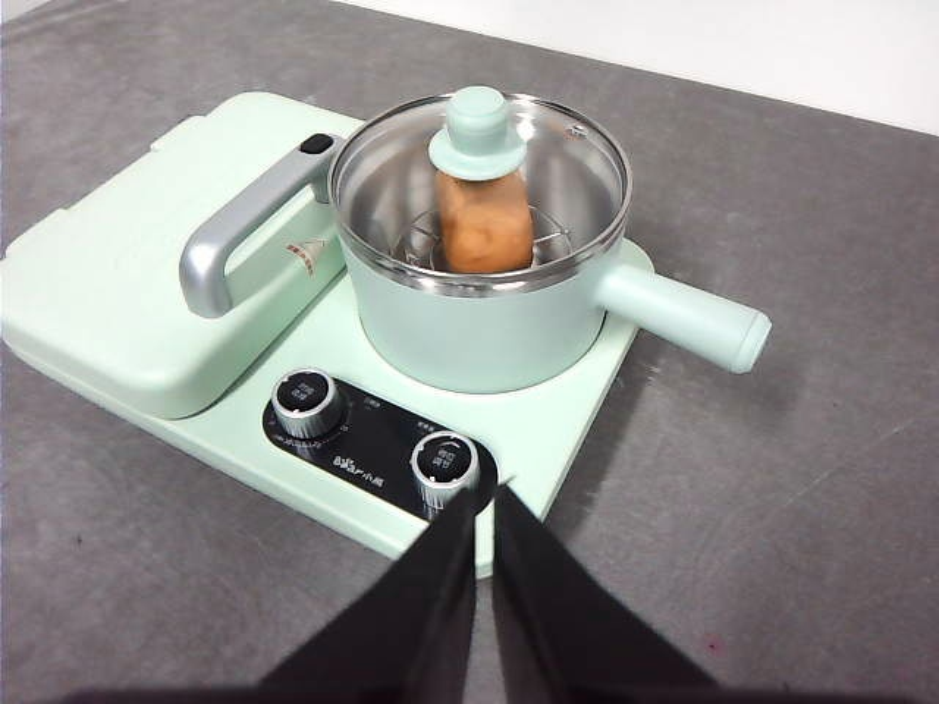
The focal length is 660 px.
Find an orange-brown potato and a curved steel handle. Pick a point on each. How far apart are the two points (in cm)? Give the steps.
Orange-brown potato: at (487, 228), depth ≈ 34.0 cm
Curved steel handle: at (213, 242), depth ≈ 34.6 cm
Gap in the image plane ≈ 14.3 cm
Depth gap = 34.6 - 34.0 = 0.6 cm
Straight-line distance = √(gap in the image plane² + depth gap²) = √(14.3² + 0.6²) = 14.3 cm
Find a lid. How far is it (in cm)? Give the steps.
Location: (477, 147)
Edges: (476, 87), (476, 179)
Apparent size = 179 - 87 = 92 px
Physical size ≈ 4.3 cm
Depth = focal length × physical size / apparent size = 660 × 4.3 / 92 = 30.8 cm
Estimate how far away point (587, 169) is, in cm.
36.5
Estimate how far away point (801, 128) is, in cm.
62.1
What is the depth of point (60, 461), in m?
0.406
